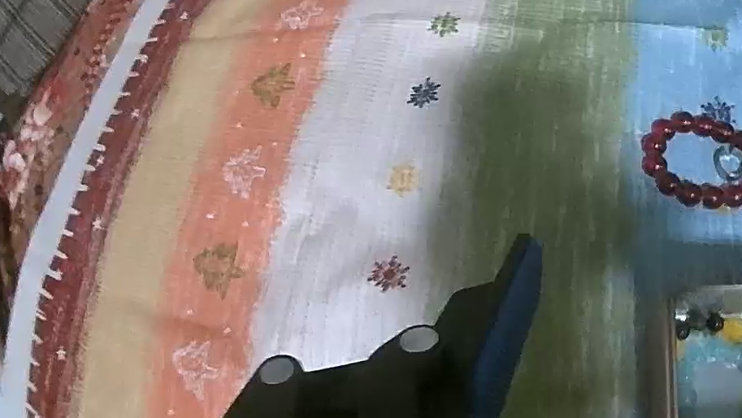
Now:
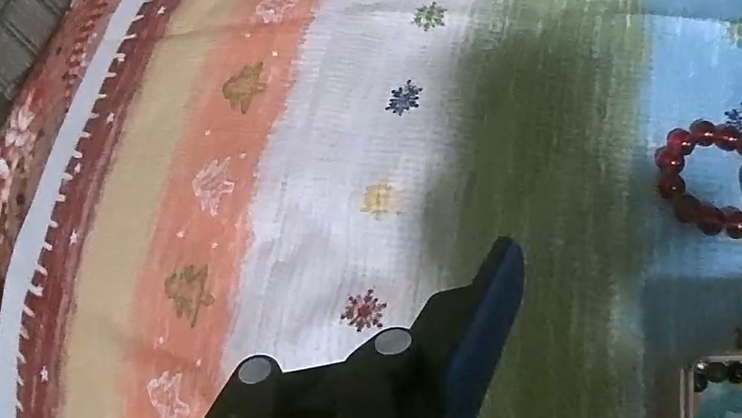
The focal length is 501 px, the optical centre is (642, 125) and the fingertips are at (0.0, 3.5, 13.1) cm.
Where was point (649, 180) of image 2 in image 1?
[636, 160]
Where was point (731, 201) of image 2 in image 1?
[707, 178]
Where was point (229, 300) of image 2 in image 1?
[260, 272]
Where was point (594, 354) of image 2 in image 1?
[592, 305]
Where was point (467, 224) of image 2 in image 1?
[480, 199]
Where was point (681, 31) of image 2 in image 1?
[662, 36]
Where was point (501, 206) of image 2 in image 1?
[510, 183]
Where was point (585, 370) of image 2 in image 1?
[584, 318]
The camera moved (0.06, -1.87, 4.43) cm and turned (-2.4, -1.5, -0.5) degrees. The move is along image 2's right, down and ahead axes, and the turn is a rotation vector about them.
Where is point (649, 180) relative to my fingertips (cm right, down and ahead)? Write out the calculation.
Match in image 1: (636, 160)
Lens distortion: small
Corrected for the turn = (636, 160) rotated by (2.4, 1.5, 0.5) degrees = (649, 139)
Shift in y = 139 - 180 = -41 px
Pixels from centre = 139 - 125 = 14 px
Depth = (focal length * move down - pixels from centre * move ahead) / shift = (501 * (-1.87) - 14 * 4.43) / (-41) = (-936.87 - 62.02) / (-41) = -998.89 / (-41) = 24.4 cm
Right of the camera = (x - centre x) * depth / focal length = (649 - 642) * 24.4 / 501 = 0.3 cm
Down from the camera = (y - centre y) * depth / focal length = (180 - 125) * 24.4 / 501 = 2.7 cm
Offset = (right, down, depth) - fingertips = (0.3, 2.7, 24.4) - (0.0, 3.5, 13.1) = (0.3, -0.8, 11.3) cm
Between the fingers? no
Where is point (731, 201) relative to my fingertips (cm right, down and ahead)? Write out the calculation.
Match in image 1: (707, 178)
Lens distortion: small
Corrected for the turn = (707, 178) rotated by (2.4, 1.5, 0.5) degrees = (720, 158)
Shift in y = 158 - 201 = -43 px
Pixels from centre = 158 - 125 = 33 px
Depth = (focal length * move down - pixels from centre * move ahead) / shift = (501 * (-1.87) - 33 * 4.43) / (-43) = (-936.87 - 146.19) / (-43) = -1083.06 / (-43) = 25.2 cm
Right of the camera ~ 4.6 cm
Down from the camera ~ 3.9 cm
Offset = (right, down, depth) - fingertips = (4.6, 3.9, 25.2) - (0.0, 3.5, 13.1) = (4.6, 0.4, 12.1) cm
Between the fingers? no
